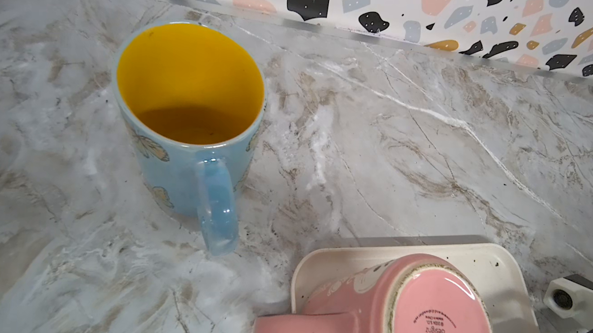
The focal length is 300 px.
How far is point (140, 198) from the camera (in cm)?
25.4
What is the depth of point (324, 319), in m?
0.178
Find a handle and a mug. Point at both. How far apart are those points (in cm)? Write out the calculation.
Handle: at (216, 201), depth ≈ 17.2 cm
Mug: at (189, 89), depth ≈ 23.3 cm
Difference in the image plane ≈ 9.0 cm
Depth difference = 23.3 − 17.2 = 6.1 cm
Straight-line distance = √(difference in the image plane² + depth difference²) = √(9.0² + 6.1²) = 10.9 cm
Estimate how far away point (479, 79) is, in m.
0.472
